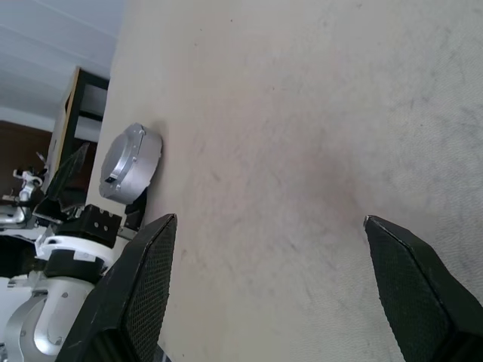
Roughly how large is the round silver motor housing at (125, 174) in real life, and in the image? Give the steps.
True span ≈ 8.7 cm
Edge pixels: (114, 200), (146, 127)
Apparent span = √((146 − 114)² + (200 − 127)²) = 80 px
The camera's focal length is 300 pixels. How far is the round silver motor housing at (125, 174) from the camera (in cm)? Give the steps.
Depth = focal length × true span / apparent span = 300 × 8.7 / 80 = 32.6 cm
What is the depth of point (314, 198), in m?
0.148
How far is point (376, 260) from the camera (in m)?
0.093
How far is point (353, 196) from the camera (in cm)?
13.0
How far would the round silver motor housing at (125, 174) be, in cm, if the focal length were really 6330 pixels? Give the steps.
Depth = focal length × true span / apparent span = 6330 × 8.7 / 80 = 688.4 cm
